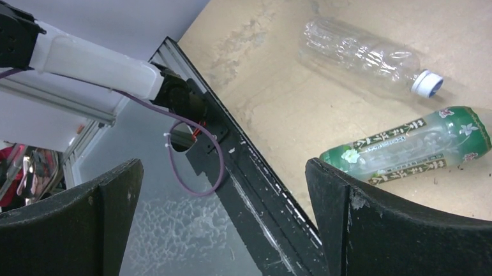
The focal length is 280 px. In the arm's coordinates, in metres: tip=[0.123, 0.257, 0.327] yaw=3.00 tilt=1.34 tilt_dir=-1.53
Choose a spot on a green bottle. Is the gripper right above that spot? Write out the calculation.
Green bottle: pixel (440, 140)
Going straight down, the gripper lands at: (362, 211)
Offset right in the picture ≈ 0.105 m
Offset up in the picture ≈ 0.063 m
Picture right, in the arm's axes = (cos(yaw), sin(yaw)) = (cos(3.00), sin(3.00)) = (-0.990, 0.141)
Picture up, in the arm's axes = (-sin(yaw), cos(yaw)) = (-0.141, -0.990)
Move = offset right × picture right + offset up × picture up = 0.105 × (-0.990, 0.141) + 0.063 × (-0.141, -0.990) = (-0.113, -0.048) m
Target = tip + move = (0.123, 0.257) + (-0.113, -0.048) = (0.010, 0.209) m
Length of the move = √((-0.113)² + (-0.048)²) = 0.123 m
Lined up (within 0.02 m)? 0.123 ≥ 0.02, so no
